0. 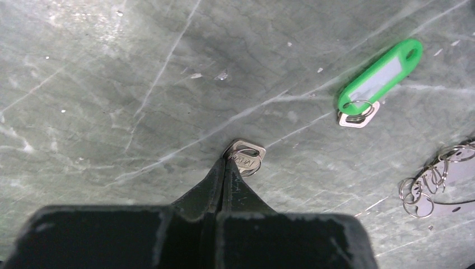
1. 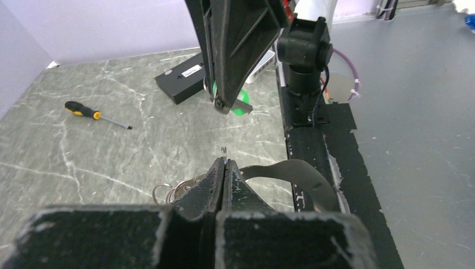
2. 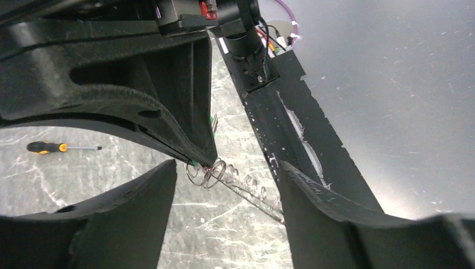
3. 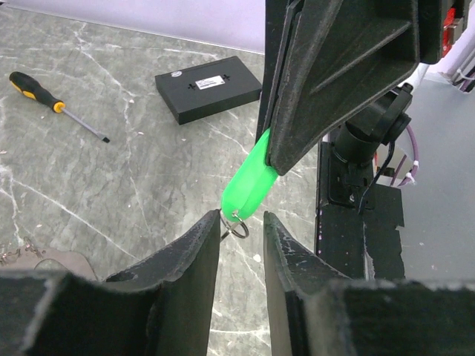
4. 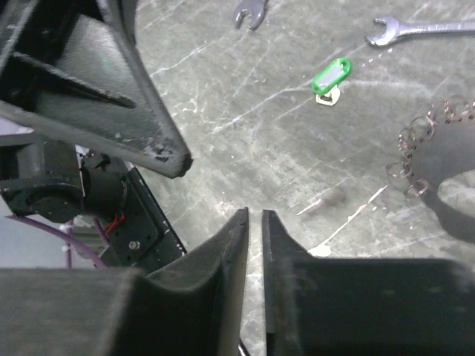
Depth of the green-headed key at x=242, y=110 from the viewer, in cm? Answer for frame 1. 21.4
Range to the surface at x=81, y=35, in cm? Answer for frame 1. 72.0
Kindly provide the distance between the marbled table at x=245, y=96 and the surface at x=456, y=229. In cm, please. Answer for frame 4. 27.2
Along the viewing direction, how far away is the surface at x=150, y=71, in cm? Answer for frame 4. 50.1
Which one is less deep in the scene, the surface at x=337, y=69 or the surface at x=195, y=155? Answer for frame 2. surface at x=195, y=155
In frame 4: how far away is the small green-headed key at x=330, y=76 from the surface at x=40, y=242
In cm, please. 49.9
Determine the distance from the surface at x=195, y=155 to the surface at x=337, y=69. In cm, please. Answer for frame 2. 37.1
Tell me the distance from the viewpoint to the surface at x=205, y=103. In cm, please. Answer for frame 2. 14.6
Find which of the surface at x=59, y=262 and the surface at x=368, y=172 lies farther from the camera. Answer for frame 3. surface at x=368, y=172
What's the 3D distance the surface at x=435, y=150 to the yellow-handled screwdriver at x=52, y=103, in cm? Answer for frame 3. 63.1
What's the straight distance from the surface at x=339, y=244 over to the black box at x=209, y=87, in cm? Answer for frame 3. 32.5
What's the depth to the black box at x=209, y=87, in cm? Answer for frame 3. 54.2
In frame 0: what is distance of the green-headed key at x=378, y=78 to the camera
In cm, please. 12.5
